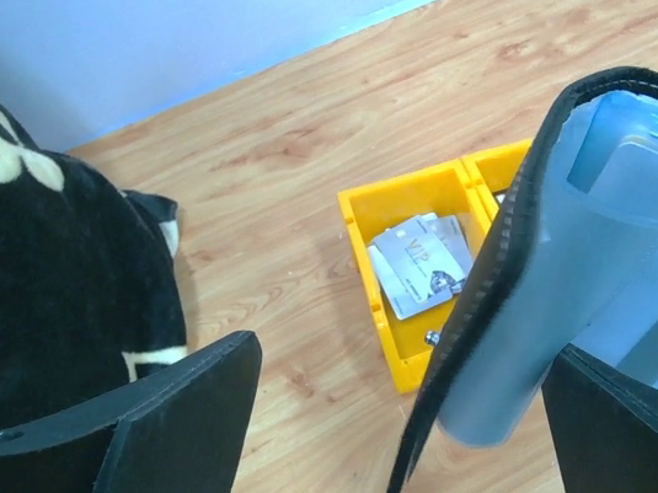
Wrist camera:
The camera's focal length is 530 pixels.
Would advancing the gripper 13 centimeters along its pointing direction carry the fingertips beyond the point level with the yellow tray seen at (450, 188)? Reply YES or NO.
NO.
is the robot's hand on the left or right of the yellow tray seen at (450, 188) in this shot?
Left.
